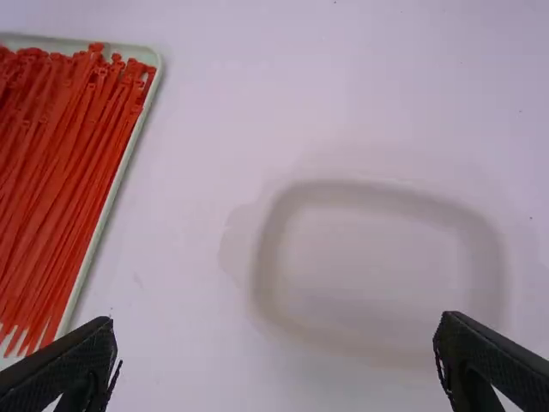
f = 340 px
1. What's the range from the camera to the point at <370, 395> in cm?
25.7
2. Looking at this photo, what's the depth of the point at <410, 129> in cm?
32.3
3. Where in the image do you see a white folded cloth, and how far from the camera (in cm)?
no white folded cloth in this image
